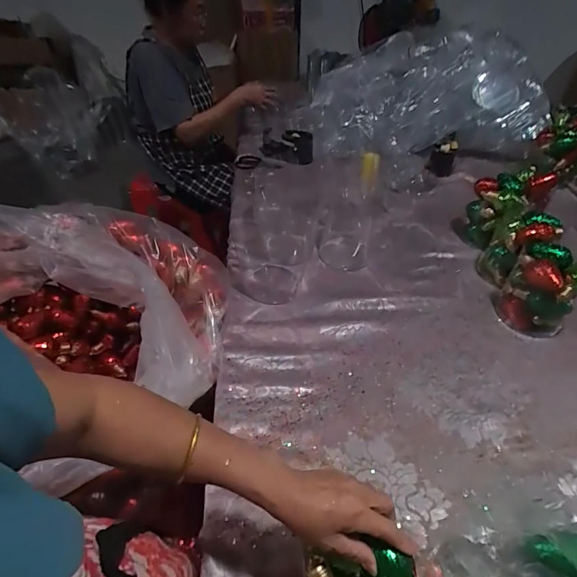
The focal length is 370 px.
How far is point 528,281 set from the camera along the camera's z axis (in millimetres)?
698

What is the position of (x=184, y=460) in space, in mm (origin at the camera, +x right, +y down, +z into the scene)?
(-95, 157, 344)

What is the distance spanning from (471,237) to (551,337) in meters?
0.297

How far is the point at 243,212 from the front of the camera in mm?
1008

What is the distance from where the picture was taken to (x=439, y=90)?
3.778ft

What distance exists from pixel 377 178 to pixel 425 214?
0.173 metres

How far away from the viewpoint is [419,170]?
3.728 ft

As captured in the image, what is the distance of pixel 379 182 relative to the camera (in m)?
1.050

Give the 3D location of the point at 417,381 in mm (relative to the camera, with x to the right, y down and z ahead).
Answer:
(229, 166, 666)

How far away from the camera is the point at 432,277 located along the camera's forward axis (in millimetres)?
855

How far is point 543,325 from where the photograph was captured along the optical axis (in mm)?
726

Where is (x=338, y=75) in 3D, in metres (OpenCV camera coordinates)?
(0.191, -0.816, 1.422)

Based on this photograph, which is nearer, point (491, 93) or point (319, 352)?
point (319, 352)

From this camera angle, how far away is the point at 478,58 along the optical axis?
115.4cm

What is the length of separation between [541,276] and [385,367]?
33.0 cm

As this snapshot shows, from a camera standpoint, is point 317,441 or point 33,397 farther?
point 317,441

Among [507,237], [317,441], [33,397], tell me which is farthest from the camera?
[507,237]

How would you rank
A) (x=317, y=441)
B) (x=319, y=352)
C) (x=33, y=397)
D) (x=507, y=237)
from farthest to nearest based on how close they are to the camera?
(x=507, y=237)
(x=319, y=352)
(x=317, y=441)
(x=33, y=397)

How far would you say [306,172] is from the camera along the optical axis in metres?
1.147

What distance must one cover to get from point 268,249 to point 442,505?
616mm

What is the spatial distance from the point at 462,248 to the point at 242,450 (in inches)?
30.05

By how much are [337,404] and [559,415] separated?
1.204 feet

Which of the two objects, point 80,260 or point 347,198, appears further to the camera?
point 347,198
